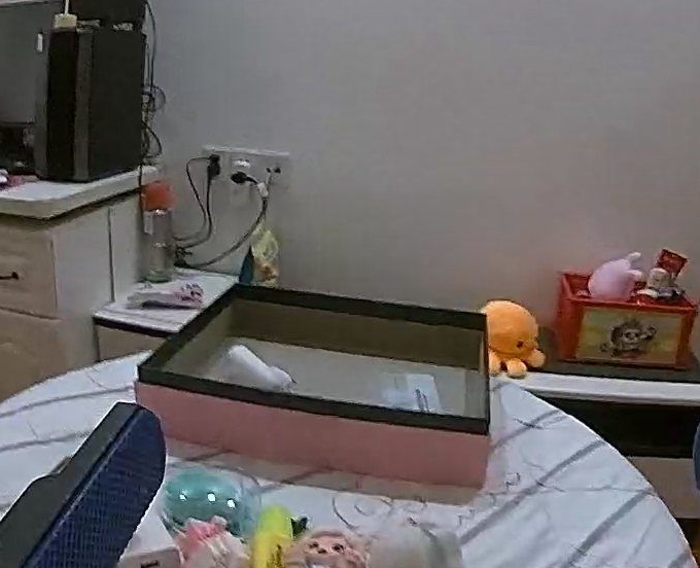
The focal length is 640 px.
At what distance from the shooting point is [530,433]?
52.5 centimetres

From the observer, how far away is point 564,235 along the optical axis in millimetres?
1549

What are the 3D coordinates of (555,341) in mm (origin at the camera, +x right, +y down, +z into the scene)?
(506, 147, 1519)

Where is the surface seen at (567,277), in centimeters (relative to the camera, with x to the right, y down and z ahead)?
(55.4, -1.2, 155.9)

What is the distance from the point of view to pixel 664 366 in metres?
1.381

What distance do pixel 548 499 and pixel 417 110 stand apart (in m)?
1.245

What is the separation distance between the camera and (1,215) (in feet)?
4.005

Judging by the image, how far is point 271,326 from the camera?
687 mm

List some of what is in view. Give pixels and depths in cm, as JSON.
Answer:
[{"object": "doll", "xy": [324, 566], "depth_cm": 32.9}]

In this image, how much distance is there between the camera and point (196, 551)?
33.4 cm

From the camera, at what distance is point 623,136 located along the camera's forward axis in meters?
1.454

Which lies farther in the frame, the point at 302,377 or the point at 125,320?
the point at 125,320

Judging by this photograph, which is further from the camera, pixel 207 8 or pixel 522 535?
pixel 207 8

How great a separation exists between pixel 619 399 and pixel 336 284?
787mm

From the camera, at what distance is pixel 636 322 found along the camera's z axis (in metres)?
1.366

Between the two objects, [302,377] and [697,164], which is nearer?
[302,377]

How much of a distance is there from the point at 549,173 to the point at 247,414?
1.246 meters

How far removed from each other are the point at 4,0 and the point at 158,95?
680 mm
